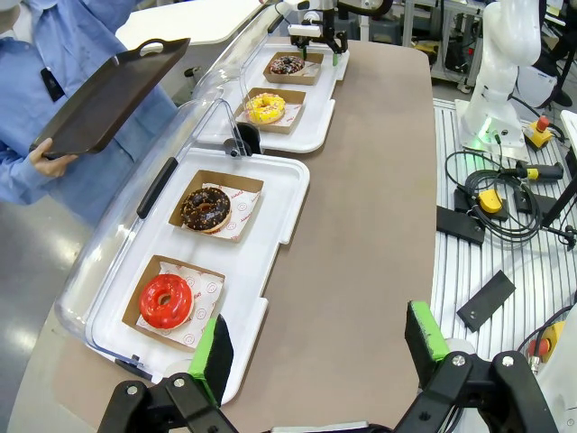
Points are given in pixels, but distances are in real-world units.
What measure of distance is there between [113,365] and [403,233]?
542 millimetres

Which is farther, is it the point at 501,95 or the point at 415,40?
the point at 415,40

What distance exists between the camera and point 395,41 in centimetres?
223.1

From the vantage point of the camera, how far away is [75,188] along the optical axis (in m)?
0.58

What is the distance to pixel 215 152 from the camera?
0.66 meters

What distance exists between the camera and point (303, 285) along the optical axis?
50.9cm

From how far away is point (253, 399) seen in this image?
0.42 metres

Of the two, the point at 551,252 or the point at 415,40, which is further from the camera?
the point at 415,40

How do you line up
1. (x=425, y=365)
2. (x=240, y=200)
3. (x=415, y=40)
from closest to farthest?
(x=425, y=365) < (x=240, y=200) < (x=415, y=40)

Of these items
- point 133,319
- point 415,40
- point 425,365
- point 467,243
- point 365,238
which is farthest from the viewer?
point 415,40

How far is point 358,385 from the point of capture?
416mm

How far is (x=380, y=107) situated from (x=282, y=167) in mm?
304

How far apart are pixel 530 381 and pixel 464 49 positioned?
2895mm

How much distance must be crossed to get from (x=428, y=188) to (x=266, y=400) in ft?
1.54

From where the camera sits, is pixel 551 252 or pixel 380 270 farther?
pixel 551 252

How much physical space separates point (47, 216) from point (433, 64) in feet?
10.06

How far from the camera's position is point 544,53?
1.53m

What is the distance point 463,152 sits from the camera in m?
0.82

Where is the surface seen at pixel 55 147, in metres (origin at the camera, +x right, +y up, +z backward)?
(-0.387, 0.123, -0.439)

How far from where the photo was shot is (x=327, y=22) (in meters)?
0.69

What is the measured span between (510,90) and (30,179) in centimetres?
112.2

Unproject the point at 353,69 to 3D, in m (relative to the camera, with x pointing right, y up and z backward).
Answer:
(0.183, 0.417, -0.825)

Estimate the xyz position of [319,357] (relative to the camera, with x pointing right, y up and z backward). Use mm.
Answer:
(47, -198, -445)
